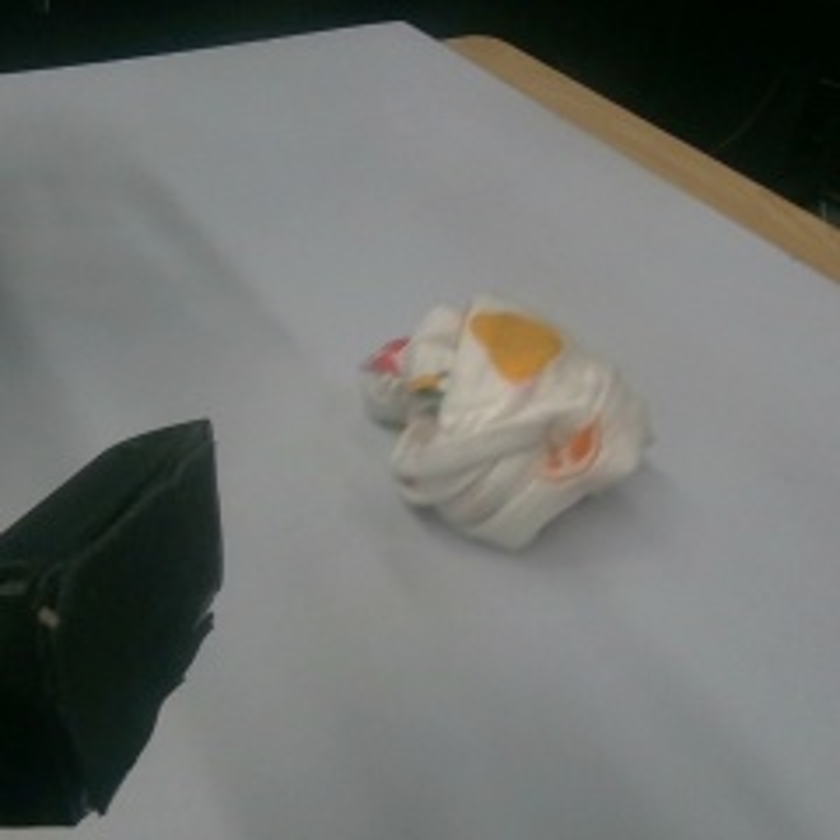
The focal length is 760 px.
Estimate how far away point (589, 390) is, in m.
0.25
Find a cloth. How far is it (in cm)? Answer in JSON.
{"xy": [519, 418], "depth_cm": 23.8}
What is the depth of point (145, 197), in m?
0.40
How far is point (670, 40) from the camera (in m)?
1.64
